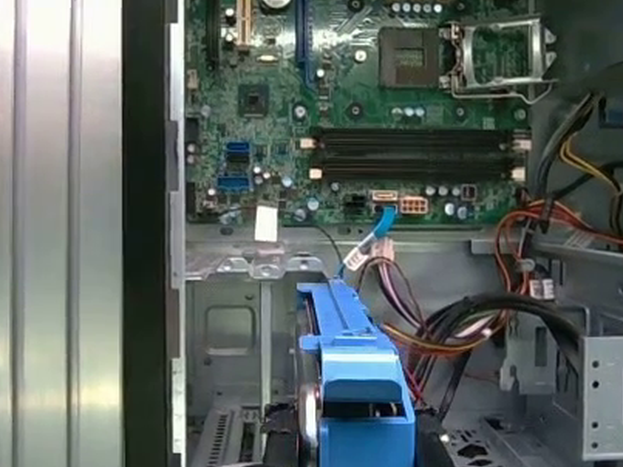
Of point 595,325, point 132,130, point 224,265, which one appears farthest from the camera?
point 595,325

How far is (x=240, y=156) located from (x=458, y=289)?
0.186m

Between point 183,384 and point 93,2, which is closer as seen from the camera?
point 183,384

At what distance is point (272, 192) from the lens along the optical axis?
0.429 metres

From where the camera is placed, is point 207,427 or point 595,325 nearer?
point 595,325

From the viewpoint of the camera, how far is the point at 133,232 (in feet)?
0.884

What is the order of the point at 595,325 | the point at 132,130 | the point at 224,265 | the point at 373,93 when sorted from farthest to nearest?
the point at 373,93, the point at 595,325, the point at 224,265, the point at 132,130

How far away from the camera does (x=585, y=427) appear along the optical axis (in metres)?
0.300

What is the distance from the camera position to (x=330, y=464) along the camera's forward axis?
133 mm

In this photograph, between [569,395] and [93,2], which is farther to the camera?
[93,2]

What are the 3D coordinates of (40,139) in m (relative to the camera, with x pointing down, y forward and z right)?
(-0.068, 0.436, -0.196)

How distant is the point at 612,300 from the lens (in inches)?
13.12

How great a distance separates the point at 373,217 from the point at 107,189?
0.630ft

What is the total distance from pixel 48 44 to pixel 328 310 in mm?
338

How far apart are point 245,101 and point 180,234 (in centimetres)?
17.3

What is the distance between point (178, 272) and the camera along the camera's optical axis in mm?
281

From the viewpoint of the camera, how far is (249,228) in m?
0.431

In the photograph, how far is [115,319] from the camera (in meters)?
0.443

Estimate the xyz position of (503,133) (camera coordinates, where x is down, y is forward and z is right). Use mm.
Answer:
(-70, 430, 135)

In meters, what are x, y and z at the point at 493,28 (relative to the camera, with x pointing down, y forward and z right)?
(-0.144, 0.425, 0.128)

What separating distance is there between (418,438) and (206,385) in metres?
0.333

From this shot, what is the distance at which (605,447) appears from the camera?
11.84 inches

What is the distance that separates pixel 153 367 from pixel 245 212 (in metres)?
0.175
